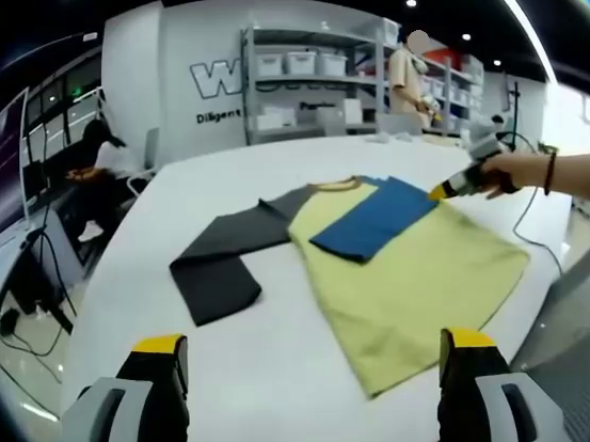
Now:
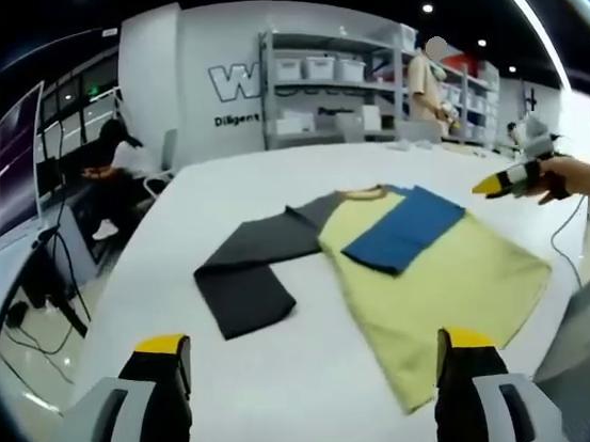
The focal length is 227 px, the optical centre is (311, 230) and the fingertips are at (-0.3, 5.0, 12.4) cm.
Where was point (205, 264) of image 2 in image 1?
[180, 256]
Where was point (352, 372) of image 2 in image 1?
[314, 356]
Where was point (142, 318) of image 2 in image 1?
[123, 311]
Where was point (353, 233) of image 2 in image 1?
[322, 223]
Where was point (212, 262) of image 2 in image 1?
[187, 254]
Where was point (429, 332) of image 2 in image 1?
[394, 318]
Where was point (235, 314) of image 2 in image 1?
[206, 303]
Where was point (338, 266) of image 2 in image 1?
[305, 255]
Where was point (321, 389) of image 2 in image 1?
[284, 373]
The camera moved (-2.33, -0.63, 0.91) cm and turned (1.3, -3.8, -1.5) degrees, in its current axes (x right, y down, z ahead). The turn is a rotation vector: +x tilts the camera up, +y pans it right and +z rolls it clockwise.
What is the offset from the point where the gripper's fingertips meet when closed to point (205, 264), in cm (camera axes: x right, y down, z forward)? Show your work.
Same point in image 1: (180, 256)
Lens distortion: too large to triangulate
Depth by eye ≈ 28.4 cm
Right of the camera ≈ -14.4 cm
Down from the camera ≈ 4.6 cm
Offset = (right, down, depth) − fingertips = (-14.4, 4.6, 28.4) − (-0.3, 5.0, 12.4) = (-14.1, -0.4, 16.0) cm
Is that point where the fingertips would close? no
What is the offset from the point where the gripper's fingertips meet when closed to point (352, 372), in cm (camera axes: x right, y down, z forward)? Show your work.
Same point in image 1: (314, 356)
Lens distortion: too large to triangulate
Depth by eye ≈ 16.4 cm
Right of the camera ≈ 3.5 cm
Down from the camera ≈ 12.1 cm
Offset = (right, down, depth) − fingertips = (3.5, 12.1, 16.4) − (-0.3, 5.0, 12.4) = (3.8, 7.1, 4.0) cm
Is that point where the fingertips would close? no
